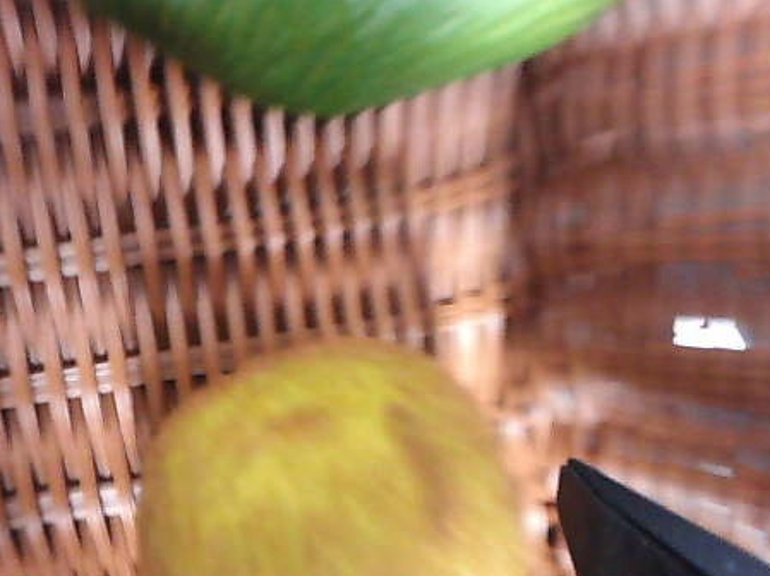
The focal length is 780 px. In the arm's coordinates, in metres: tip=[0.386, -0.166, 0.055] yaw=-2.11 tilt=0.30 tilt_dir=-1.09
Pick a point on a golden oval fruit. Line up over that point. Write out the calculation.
Golden oval fruit: pixel (340, 549)
Where the gripper would land: (279, 486)
Error right in the image ~ 0.003 m
Error up in the image ~ 0.002 m
Image right, in the arm's axes = (cos(yaw), sin(yaw)) = (cos(-2.11), sin(-2.11)) = (-0.513, -0.858)
Image up, in the arm's axes = (-sin(yaw), cos(yaw)) = (0.858, -0.513)
Move = error right * image right + error up * image up = 0.003 * (-0.513, -0.858) + 0.002 * (0.858, -0.513) = (0.000, -0.004) m
Target = tip + move = (0.386, -0.166) + (0.000, -0.004) = (0.386, -0.170) m
Distance to move = sqrt(0.000**2 + (-0.004)**2) = 0.004 m
Already lined up (within 0.02 m)? 0.004 < 0.02, so yes
